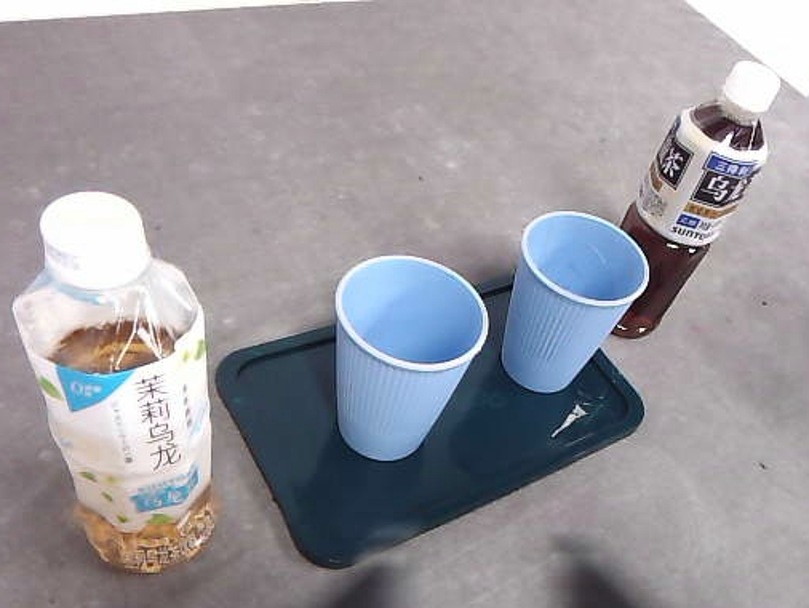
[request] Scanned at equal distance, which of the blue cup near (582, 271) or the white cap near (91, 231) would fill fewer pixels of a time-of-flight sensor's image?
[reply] the white cap
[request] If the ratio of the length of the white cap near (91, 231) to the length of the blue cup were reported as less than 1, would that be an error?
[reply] no
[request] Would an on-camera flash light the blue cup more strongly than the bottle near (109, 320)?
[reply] no
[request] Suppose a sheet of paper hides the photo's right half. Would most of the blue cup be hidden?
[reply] yes
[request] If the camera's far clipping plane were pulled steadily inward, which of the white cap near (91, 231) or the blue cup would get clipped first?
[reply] the blue cup
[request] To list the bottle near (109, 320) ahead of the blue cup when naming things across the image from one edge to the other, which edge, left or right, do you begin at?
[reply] left
